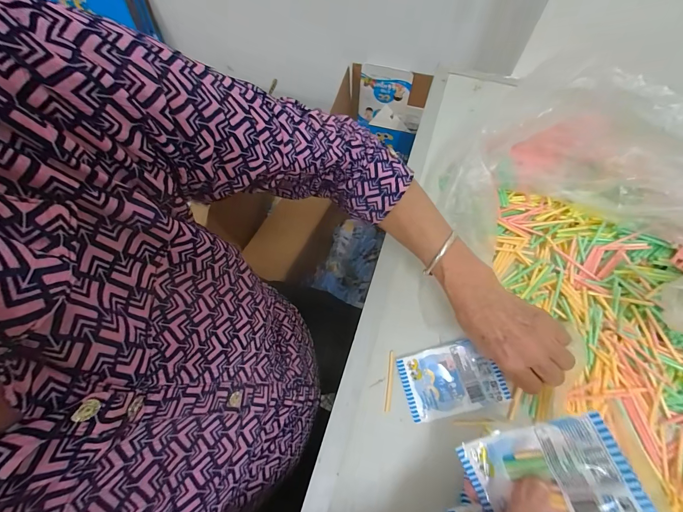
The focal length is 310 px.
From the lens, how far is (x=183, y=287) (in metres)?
0.228

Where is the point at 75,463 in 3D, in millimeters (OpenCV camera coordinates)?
(-136, 106, 161)

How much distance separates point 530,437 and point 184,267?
28.0cm

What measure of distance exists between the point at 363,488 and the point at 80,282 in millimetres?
299

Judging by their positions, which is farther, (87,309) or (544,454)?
(544,454)

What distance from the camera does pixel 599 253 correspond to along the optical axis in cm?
39.9

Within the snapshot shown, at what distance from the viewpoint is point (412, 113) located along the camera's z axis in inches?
38.34

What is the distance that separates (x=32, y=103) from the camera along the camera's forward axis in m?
0.138

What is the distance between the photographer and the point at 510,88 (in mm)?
560

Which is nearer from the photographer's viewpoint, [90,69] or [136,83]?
[90,69]

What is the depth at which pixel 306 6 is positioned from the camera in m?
1.406

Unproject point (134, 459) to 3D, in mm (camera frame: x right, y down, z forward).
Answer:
(-134, 132, 204)

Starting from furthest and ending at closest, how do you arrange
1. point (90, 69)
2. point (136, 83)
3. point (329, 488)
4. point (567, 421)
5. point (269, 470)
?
point (269, 470) → point (329, 488) → point (567, 421) → point (136, 83) → point (90, 69)

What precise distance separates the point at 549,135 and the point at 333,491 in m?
0.491

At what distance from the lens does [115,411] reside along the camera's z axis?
6.70 inches

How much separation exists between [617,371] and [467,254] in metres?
0.219

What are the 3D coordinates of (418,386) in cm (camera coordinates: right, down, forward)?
(8.5, 14.4, 34.7)

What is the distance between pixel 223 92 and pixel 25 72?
0.104 m

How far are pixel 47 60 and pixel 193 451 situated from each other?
258 mm

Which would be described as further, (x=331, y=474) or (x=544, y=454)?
(x=331, y=474)

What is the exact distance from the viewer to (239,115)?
224 mm

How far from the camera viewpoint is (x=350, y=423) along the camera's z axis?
33.2 cm

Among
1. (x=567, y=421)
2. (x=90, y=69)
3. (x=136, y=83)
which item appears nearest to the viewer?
(x=90, y=69)
